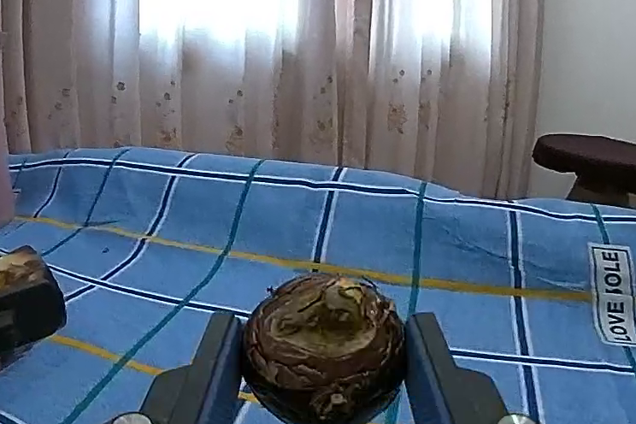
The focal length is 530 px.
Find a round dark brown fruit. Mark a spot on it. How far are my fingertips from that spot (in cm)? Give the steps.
Where the fingertips would meet: at (322, 335), depth: about 12.9 cm
Round dark brown fruit: at (326, 358), depth: about 10.6 cm
Ahead = object depth - fingertip depth = 10.6 - 12.9 = -2.3 cm
Right of the fingertips: about 0.1 cm
Down from the fingertips: about -0.1 cm
Straight-line distance = sqrt(ahead^2 + right^2 + down^2) = sqrt((-2.3)^2 + 0.1^2 + (-0.1)^2) = 2.3 cm
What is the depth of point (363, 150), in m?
1.689
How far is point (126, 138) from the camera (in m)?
1.168
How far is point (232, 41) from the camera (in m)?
1.329
